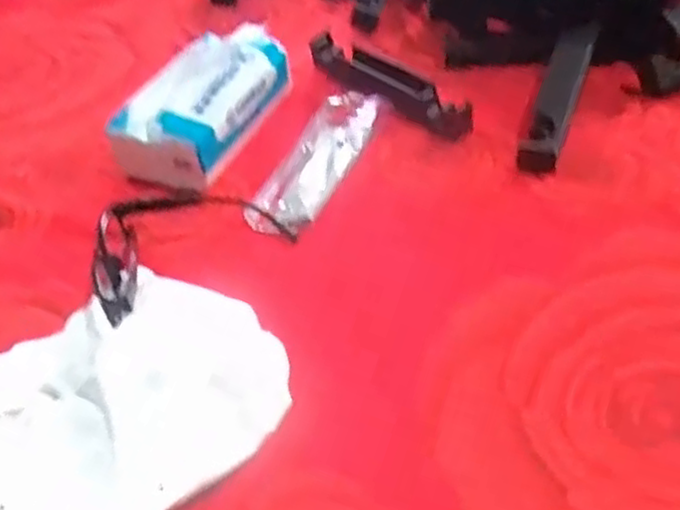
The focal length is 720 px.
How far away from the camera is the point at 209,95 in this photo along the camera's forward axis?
582 millimetres

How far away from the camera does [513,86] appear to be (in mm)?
630

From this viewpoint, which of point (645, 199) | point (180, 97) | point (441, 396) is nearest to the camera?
point (441, 396)

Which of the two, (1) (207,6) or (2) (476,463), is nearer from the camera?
(2) (476,463)

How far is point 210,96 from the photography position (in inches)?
22.89

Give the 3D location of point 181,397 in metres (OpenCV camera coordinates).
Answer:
(-0.089, 0.080, 0.408)

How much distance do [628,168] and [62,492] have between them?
44.1 cm

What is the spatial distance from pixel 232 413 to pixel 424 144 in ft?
0.928

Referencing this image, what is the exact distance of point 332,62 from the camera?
0.681 m

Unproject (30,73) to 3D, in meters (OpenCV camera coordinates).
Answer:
(-0.315, -0.185, 0.747)

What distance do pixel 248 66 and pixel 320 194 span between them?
14.5 cm

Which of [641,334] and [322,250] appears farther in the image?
[322,250]

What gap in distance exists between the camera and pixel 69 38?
80.1 cm

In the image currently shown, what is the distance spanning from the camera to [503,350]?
0.433 meters

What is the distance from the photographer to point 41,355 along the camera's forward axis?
453mm

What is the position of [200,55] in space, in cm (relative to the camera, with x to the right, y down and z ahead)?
(-11.4, -16.3, 59.6)

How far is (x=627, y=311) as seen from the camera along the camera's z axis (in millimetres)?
438

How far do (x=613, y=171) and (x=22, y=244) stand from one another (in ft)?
1.510

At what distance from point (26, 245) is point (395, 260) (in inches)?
11.53

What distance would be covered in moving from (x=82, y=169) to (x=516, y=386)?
0.414 metres

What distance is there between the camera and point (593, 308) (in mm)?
443

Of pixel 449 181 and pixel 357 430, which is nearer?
pixel 357 430

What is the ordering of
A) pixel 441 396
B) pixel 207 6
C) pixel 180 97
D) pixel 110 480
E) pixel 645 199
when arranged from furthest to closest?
pixel 207 6
pixel 180 97
pixel 645 199
pixel 441 396
pixel 110 480
